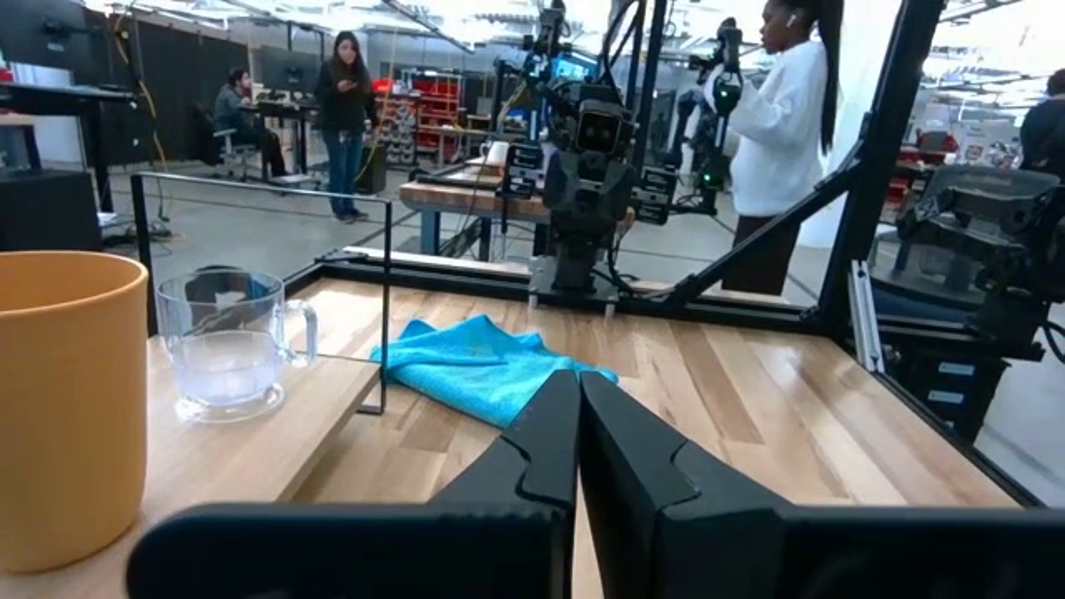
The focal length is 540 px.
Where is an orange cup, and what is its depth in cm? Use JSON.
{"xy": [59, 400], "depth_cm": 20.4}
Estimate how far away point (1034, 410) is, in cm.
223.4
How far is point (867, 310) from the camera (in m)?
0.683
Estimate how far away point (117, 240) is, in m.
3.705
